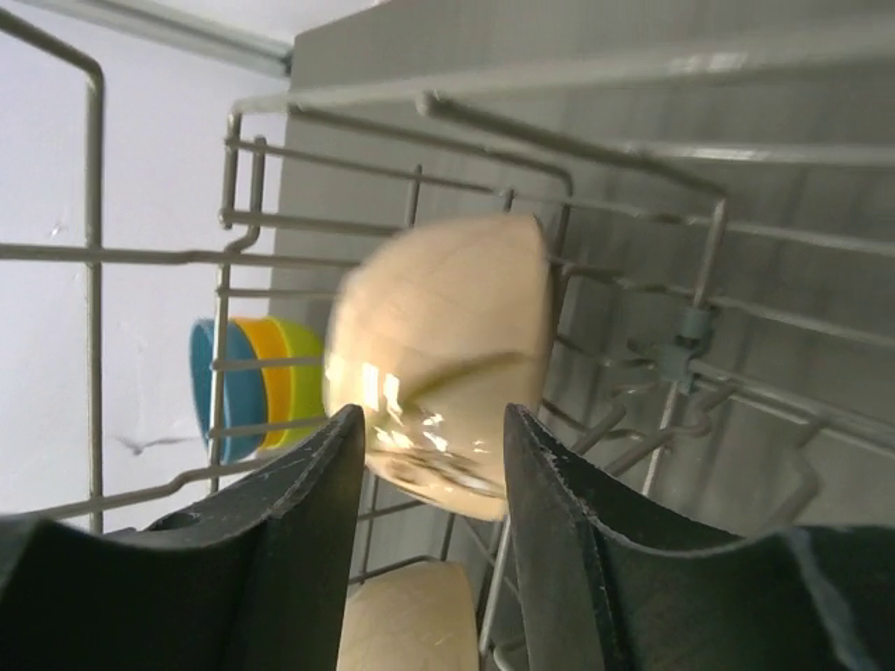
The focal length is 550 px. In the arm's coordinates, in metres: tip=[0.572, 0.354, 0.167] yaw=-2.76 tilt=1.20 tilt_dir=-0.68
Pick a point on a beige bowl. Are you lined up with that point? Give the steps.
Beige bowl: at (439, 329)
Going straight down, the gripper lands at: (481, 412)
Gap right in the image: about -0.009 m
Gap up in the image: about 0.024 m
Image right, in the arm's axes = (cos(yaw), sin(yaw)) = (cos(-2.76), sin(-2.76)) = (-0.928, -0.372)
Image up, in the arm's axes = (-sin(yaw), cos(yaw)) = (0.372, -0.928)
Move = gap right * image right + gap up * image up = -0.009 * (-0.928, -0.372) + 0.024 * (0.372, -0.928) = (0.017, -0.019) m
New position = tip + move = (0.572, 0.354) + (0.017, -0.019) = (0.589, 0.335) m
Distance to move = sqrt(0.017^2 + (-0.019)^2) = 0.025 m
Lined up (within 0.02 m)? 0.025 >= 0.02, so no
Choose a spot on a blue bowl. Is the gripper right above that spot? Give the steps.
Blue bowl: at (244, 385)
Going straight down, the gripper lands at: (481, 412)
Gap right in the image: about -0.279 m
Gap up in the image: about 0.006 m
Image right, in the arm's axes = (cos(yaw), sin(yaw)) = (cos(-2.76), sin(-2.76)) = (-0.928, -0.372)
Image up, in the arm's axes = (-sin(yaw), cos(yaw)) = (0.372, -0.928)
Move = gap right * image right + gap up * image up = -0.279 * (-0.928, -0.372) + 0.006 * (0.372, -0.928) = (0.261, 0.098) m
New position = tip + move = (0.572, 0.354) + (0.261, 0.098) = (0.833, 0.452) m
Distance to move = sqrt(0.261^2 + 0.098^2) = 0.279 m
Lined up (within 0.02 m)? 0.279 >= 0.02, so no
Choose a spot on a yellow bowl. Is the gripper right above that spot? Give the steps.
Yellow bowl: at (266, 338)
Going straight down, the gripper lands at: (481, 412)
Gap right in the image: about -0.296 m
Gap up in the image: about 0.042 m
Image right, in the arm's axes = (cos(yaw), sin(yaw)) = (cos(-2.76), sin(-2.76)) = (-0.928, -0.372)
Image up, in the arm's axes = (-sin(yaw), cos(yaw)) = (0.372, -0.928)
Move = gap right * image right + gap up * image up = -0.296 * (-0.928, -0.372) + 0.042 * (0.372, -0.928) = (0.290, 0.071) m
New position = tip + move = (0.572, 0.354) + (0.290, 0.071) = (0.862, 0.425) m
Distance to move = sqrt(0.290^2 + 0.071^2) = 0.299 m
Lined up (within 0.02 m)? 0.299 >= 0.02, so no
